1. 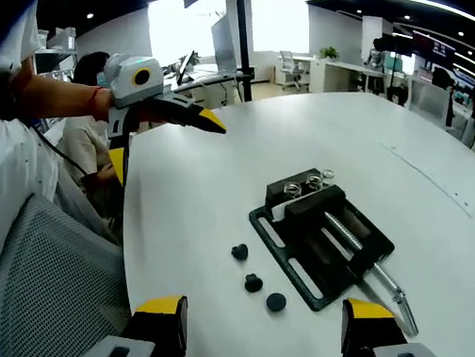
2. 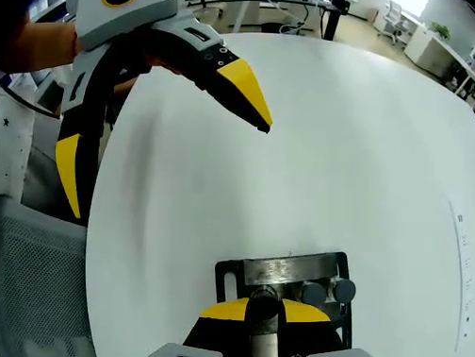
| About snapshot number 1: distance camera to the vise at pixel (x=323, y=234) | 20.0 cm |
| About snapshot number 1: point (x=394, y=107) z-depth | 71.2 cm |
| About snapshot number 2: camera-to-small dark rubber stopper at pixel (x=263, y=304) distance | 10.6 cm |
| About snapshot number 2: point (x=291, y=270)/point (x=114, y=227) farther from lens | Point (x=114, y=227) |
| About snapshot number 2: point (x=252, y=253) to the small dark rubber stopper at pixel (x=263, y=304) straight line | 8.7 cm |
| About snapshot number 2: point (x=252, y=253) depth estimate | 19.3 cm |
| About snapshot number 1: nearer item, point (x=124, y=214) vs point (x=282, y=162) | Point (x=124, y=214) |
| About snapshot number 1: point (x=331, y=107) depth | 61.8 cm |
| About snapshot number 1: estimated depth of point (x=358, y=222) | 20.4 cm |
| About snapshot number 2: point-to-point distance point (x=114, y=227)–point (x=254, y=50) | 41.4 cm |
